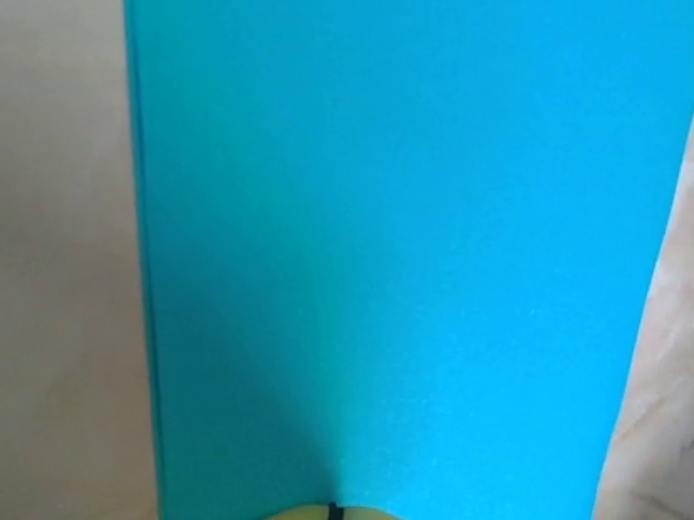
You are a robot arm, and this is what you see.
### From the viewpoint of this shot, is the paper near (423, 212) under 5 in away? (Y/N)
Y

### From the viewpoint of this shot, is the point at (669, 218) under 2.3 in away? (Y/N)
N

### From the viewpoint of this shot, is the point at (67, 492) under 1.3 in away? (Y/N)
N

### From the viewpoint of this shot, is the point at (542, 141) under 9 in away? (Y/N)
Y

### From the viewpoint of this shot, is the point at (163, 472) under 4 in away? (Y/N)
Y

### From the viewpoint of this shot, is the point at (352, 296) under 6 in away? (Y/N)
Y

